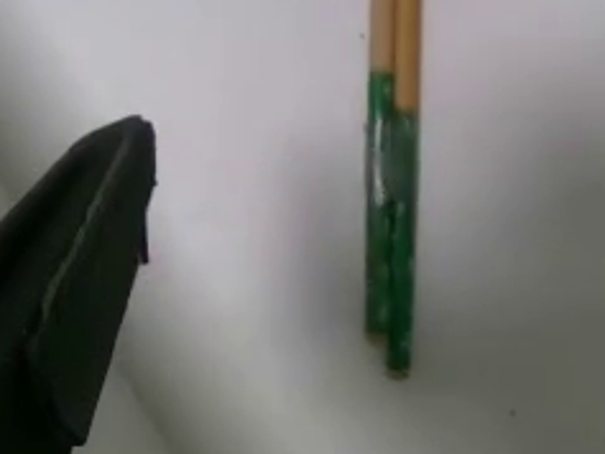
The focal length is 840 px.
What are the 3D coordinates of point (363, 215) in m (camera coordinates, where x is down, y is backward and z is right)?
(-0.004, -0.226, 0.017)

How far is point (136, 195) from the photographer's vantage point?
118 mm

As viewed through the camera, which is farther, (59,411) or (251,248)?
(251,248)

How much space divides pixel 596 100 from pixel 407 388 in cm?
9.4

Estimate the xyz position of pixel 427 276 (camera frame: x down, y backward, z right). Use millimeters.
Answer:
(13, -227, 35)

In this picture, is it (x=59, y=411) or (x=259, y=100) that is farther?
(x=259, y=100)

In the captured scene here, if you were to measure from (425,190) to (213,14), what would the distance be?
2.86 inches

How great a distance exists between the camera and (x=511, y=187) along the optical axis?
219 millimetres

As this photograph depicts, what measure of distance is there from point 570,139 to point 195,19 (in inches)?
4.09

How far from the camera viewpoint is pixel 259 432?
0.242 metres

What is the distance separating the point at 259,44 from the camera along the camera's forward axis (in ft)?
0.720

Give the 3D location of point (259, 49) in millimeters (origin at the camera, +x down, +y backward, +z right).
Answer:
(-47, -220, -11)

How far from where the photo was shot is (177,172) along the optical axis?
0.751 ft

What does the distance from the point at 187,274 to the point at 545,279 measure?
0.319 ft

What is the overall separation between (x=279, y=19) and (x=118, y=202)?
12.0cm

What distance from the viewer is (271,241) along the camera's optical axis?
0.754 ft

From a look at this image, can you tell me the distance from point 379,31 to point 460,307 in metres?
0.077

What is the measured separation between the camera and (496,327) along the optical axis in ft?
0.740

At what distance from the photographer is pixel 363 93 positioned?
0.718ft

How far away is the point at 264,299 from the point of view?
0.769 feet
